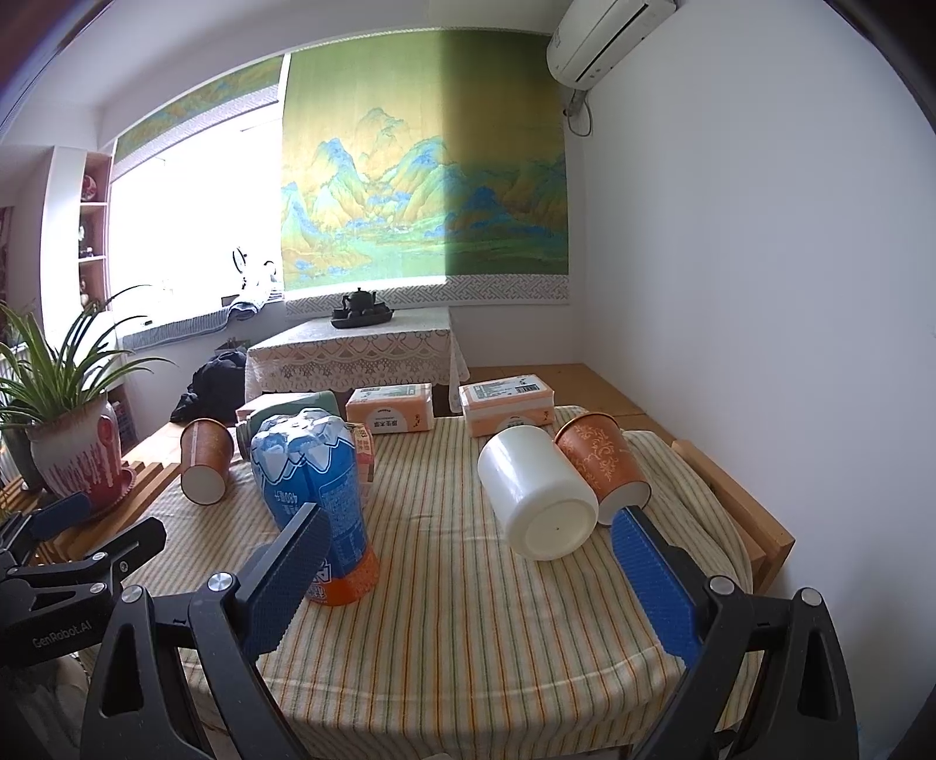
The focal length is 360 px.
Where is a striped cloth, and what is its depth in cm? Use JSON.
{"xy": [475, 650], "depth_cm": 18.4}
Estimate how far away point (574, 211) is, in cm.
163.5
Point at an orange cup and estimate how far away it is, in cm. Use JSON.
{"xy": [206, 442], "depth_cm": 31.9}
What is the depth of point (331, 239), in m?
1.61
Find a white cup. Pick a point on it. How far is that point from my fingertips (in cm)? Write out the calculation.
Where the fingertips would meet: at (472, 503), depth ≈ 12.9 cm
White cup: at (544, 505), depth ≈ 23.1 cm
Forward = object depth - fingertip depth = 23.1 - 12.9 = 10.2 cm
Right of the fingertips ≈ 4.9 cm
Down from the fingertips ≈ 3.1 cm
Distance = sqrt(forward^2 + right^2 + down^2) = sqrt(10.2^2 + 4.9^2 + 3.1^2) = 11.7 cm
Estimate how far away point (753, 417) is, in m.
0.72
